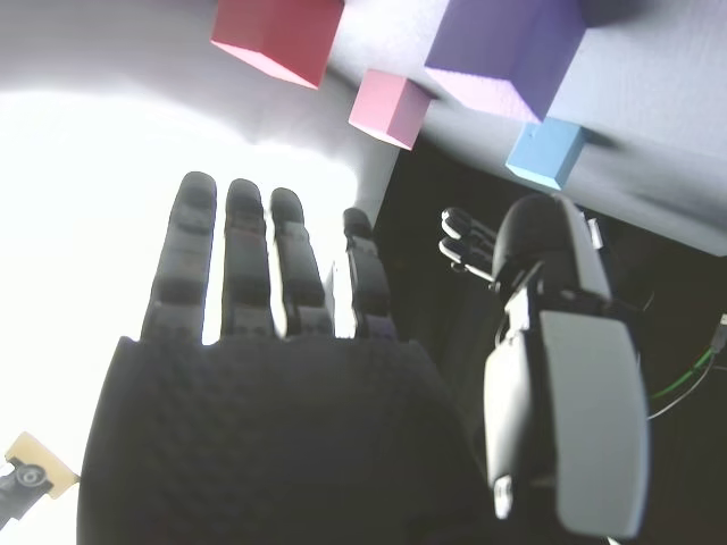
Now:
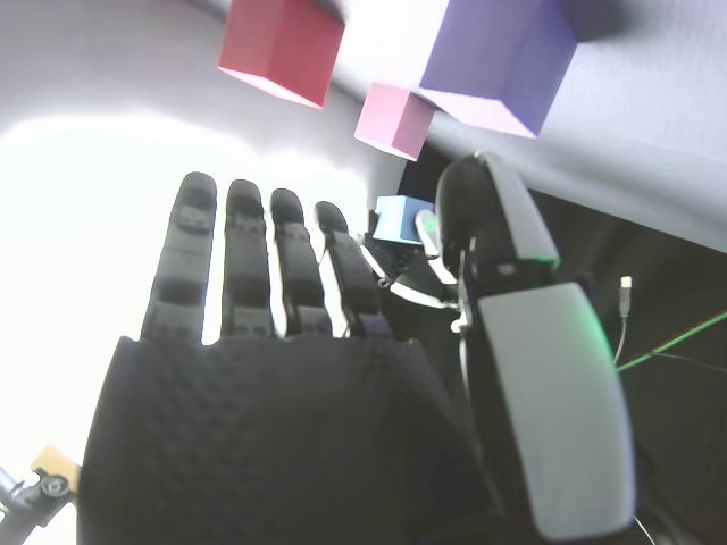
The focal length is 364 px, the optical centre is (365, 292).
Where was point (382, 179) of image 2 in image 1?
[373, 169]
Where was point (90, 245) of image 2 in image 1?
[70, 227]
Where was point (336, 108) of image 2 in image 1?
[329, 92]
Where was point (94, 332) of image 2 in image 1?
[74, 317]
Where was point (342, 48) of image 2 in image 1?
[341, 25]
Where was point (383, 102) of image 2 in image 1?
[379, 88]
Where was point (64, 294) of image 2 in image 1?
[42, 278]
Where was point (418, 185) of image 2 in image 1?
[410, 176]
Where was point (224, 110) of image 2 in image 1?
[214, 90]
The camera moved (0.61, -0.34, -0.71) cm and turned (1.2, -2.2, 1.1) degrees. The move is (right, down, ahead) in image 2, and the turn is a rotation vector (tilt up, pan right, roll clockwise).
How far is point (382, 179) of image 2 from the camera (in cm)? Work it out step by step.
Match in image 1: (373, 169)
Lens distortion: small
With the camera's turn undone = (373, 169) rotated by (-1.2, 2.2, -1.1) degrees = (385, 177)
Disparity in x = 385 - 382 = 3 px, too small to triangulate
Estimated depth ~ 69.9 cm
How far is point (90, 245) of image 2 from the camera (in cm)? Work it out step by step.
Match in image 1: (70, 227)
Lens distortion: too large to triangulate
Estimated depth ~ 40.6 cm
